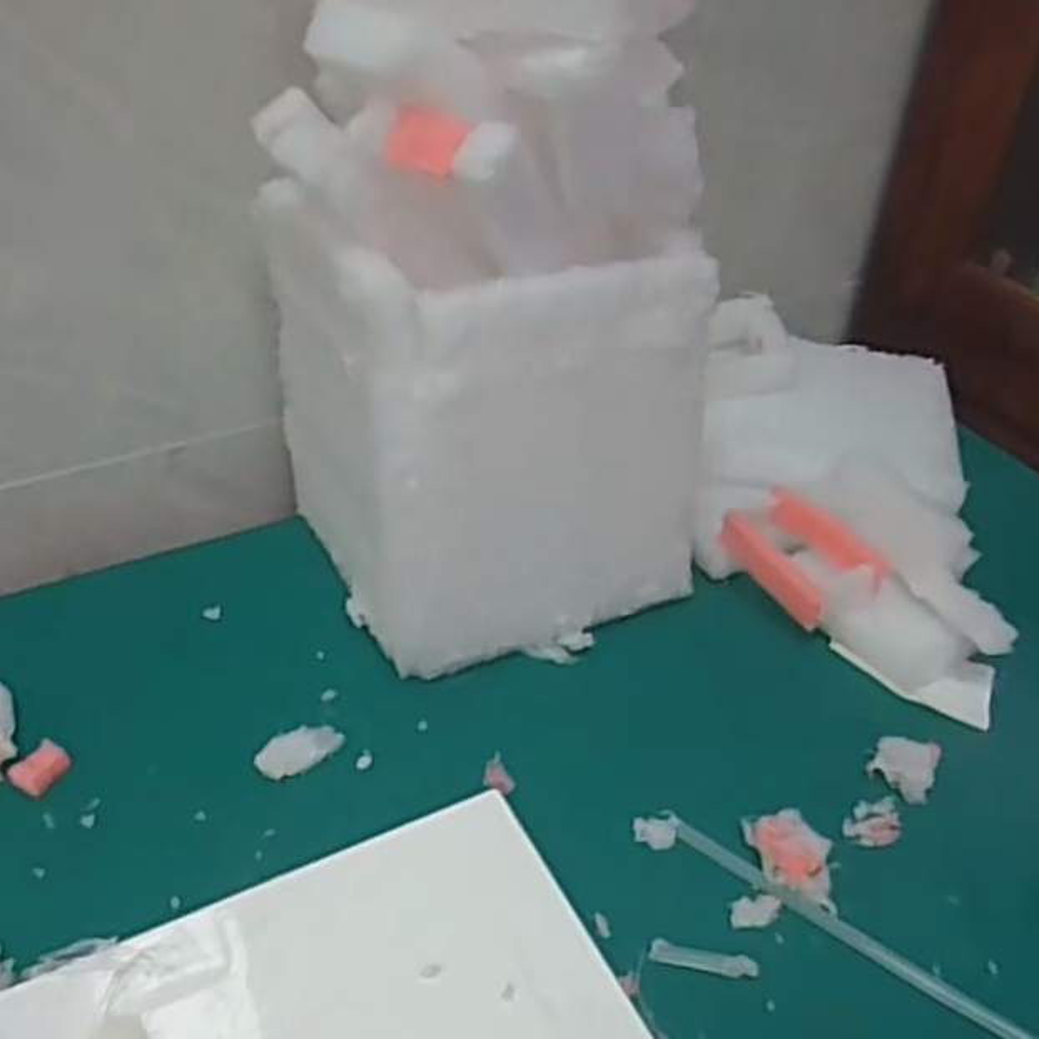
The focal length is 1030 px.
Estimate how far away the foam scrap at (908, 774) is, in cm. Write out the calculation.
Endpoints: (865, 764), (935, 781)
Real size ~ 3.9 cm
Apparent size = sqrt((935 - 865)**2 + (781 - 764)**2) = 72 px
Distance from the camera = focal length * real size / apparent size = 1030 * 3.9 / 72 = 55.8 cm
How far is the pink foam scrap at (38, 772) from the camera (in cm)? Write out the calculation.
Endpoints: (15, 788), (64, 748)
Real size ~ 3.3 cm
Apparent size = sqrt((64 - 15)**2 + (788 - 748)**2) = 63 px
Distance from the camera = focal length * real size / apparent size = 1030 * 3.3 / 63 = 54.0 cm
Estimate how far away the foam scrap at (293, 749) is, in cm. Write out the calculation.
Endpoints: (255, 769), (343, 734)
Real size ~ 5.1 cm
Apparent size = sqrt((343 - 255)**2 + (769 - 734)**2) = 95 px
Distance from the camera = focal length * real size / apparent size = 1030 * 5.1 / 95 = 55.3 cm
